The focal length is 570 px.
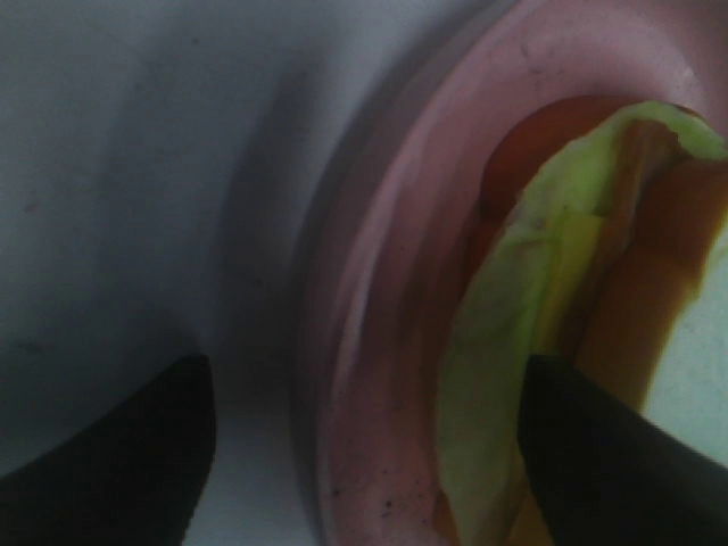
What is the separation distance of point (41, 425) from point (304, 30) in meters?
0.09

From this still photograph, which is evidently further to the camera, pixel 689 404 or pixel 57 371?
pixel 689 404

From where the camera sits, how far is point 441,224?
0.481 feet

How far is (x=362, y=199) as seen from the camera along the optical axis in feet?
0.44

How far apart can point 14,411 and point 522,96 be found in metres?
0.13

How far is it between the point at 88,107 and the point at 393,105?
2.60 inches

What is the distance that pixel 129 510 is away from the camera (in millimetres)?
81

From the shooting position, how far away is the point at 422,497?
16.8cm

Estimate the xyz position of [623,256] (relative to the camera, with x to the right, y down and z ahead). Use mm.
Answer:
(64, 1, 140)

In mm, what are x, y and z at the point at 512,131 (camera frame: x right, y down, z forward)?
(38, -31, 148)

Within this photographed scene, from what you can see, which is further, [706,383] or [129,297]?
[706,383]

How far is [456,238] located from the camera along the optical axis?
0.485ft

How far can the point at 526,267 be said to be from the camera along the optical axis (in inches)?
5.59

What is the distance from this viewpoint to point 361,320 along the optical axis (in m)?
0.14

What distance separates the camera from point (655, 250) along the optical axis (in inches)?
5.45

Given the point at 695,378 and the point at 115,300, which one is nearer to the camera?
the point at 115,300

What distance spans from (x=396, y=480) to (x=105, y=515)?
4.02 inches
